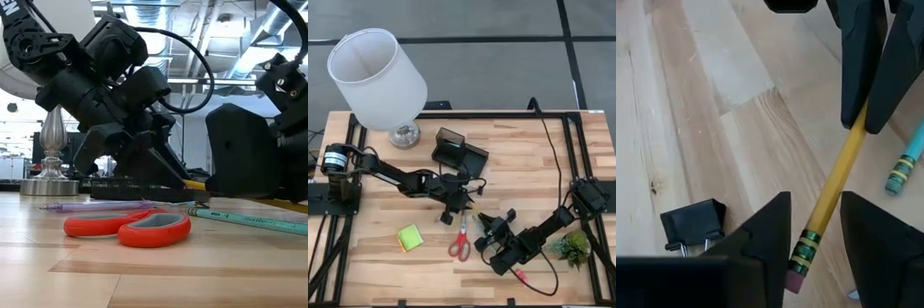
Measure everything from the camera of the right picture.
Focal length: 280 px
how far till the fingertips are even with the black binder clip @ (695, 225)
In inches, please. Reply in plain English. Along the gripper's pointing direction, the black binder clip @ (695, 225) lies ahead of the fingertips by 1.2 inches.
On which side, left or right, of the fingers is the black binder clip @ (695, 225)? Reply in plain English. With respect to the fingers, the black binder clip @ (695, 225) is located on the left.
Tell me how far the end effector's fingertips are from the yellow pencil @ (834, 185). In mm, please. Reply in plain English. Straight-line range from the fingertips to the yellow pencil @ (834, 185): 10 millimetres.
